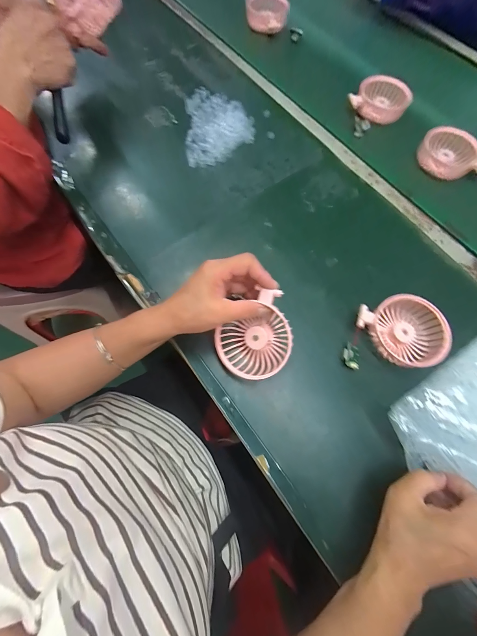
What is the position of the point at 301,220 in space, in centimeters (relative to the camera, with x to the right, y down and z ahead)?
(9.9, -15.4, 40.1)

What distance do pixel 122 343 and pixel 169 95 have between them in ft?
1.588

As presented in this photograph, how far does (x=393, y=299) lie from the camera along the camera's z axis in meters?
0.322

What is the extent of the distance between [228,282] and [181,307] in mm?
67

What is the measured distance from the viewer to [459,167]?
43.6 centimetres

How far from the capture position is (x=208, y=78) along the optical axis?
499 millimetres

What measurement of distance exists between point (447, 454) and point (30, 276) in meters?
0.689

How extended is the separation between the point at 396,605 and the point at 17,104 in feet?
2.412

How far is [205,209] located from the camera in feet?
1.324

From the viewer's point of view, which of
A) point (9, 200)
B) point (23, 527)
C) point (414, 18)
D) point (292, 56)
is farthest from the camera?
point (414, 18)

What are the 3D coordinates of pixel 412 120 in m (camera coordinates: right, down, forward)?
(0.342, -0.387, 0.498)

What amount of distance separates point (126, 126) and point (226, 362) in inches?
18.97

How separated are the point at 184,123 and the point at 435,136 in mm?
442

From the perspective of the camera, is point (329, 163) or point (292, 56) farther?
point (292, 56)

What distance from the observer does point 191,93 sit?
0.486m

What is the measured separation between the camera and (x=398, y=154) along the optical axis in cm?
54.3

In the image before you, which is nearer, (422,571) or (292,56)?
(422,571)

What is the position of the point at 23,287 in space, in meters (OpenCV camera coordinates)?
(-0.461, -0.066, 0.546)

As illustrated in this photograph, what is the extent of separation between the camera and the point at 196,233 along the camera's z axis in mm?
397

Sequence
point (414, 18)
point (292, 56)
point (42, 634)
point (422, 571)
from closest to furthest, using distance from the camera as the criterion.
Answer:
1. point (42, 634)
2. point (422, 571)
3. point (292, 56)
4. point (414, 18)

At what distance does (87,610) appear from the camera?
0.484 feet

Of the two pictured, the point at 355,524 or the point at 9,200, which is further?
the point at 9,200

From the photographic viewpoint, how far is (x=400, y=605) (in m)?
0.219
